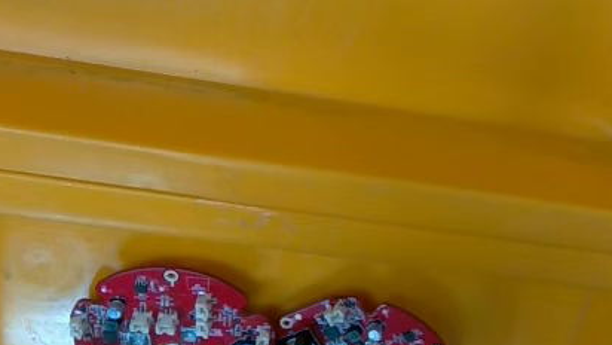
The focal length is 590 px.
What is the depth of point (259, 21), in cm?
23.0
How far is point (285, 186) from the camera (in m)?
0.176
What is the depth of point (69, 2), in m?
0.226
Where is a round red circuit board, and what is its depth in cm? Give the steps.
Location: (164, 324)
Edges: (75, 338), (268, 322)
Size in the image = √((268 − 75)² + (338 − 322)²) = 194 px
True size ≈ 8.6 cm
Distance = focal length × true size ÷ size in the image = 590 × 8.6 ÷ 194 = 26.2 cm
